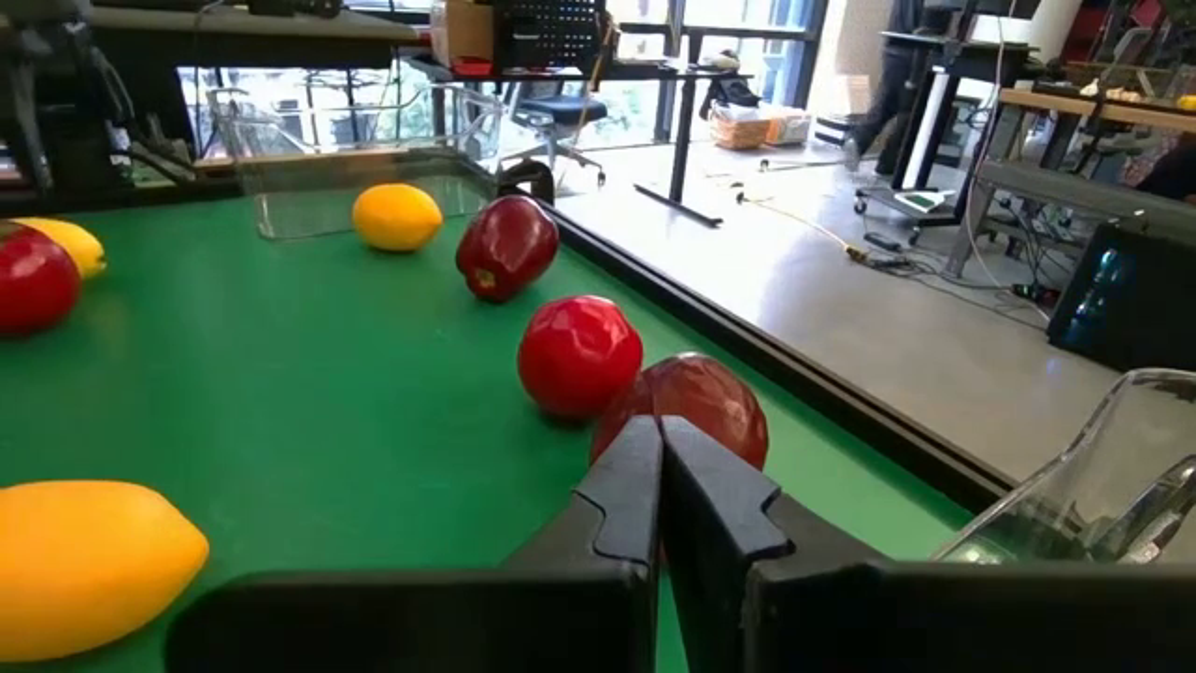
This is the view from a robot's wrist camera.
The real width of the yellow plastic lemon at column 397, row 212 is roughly 75 millimetres.
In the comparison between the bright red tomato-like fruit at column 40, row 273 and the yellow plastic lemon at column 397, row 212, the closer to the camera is the bright red tomato-like fruit.
